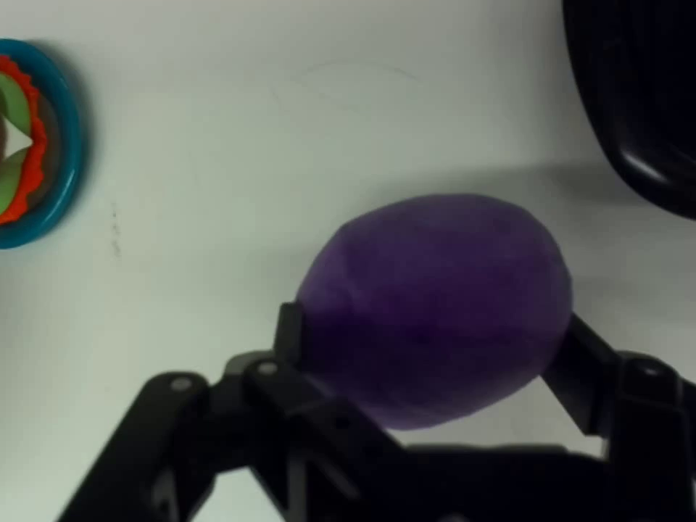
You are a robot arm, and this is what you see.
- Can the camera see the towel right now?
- No.
- Point to the blue plate. Not visible? Then just say skip.
- (69, 135)
- Find the plum and give the pixel. Not visible? Then just say skip.
- (438, 283)
